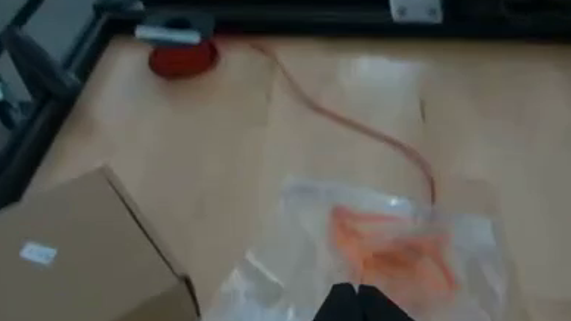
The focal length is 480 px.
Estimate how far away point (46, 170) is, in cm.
35.5
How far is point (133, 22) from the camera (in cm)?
45.9
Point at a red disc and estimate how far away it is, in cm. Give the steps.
Pixel: (177, 62)
Edge pixels: (149, 65), (216, 56)
Size in pixels = √((216 - 149)² + (65 - 56)²) = 68 px
Real size ≈ 6.1 cm
Distance = focal length · real size / size in pixels = 480 · 6.1 / 68 = 43.1 cm
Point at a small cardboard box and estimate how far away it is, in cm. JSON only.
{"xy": [64, 301], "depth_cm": 22.7}
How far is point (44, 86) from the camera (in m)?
0.383
